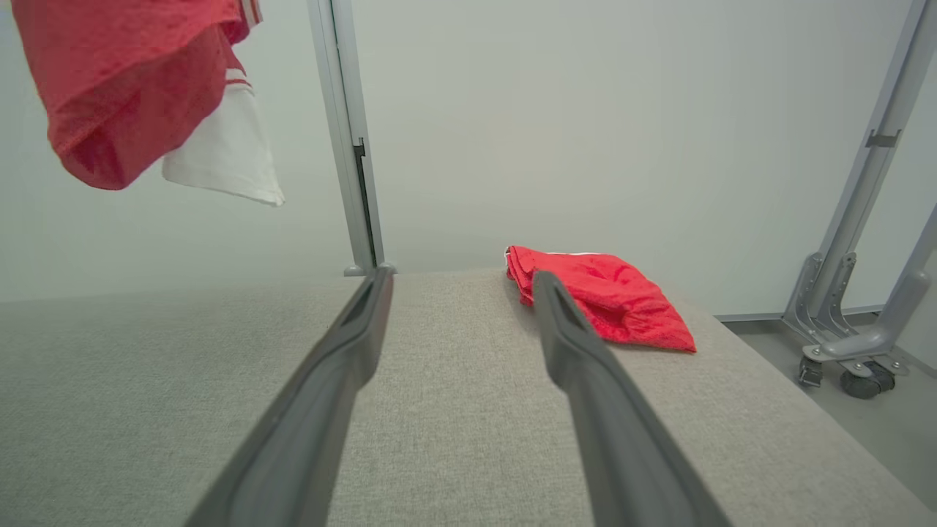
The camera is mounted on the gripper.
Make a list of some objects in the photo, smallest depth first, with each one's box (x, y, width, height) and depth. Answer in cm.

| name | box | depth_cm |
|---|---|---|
| red folded cloth | [507, 246, 189, 107] | 31.3 |
| gray metal partition stand | [307, 0, 77, 276] | 57.1 |

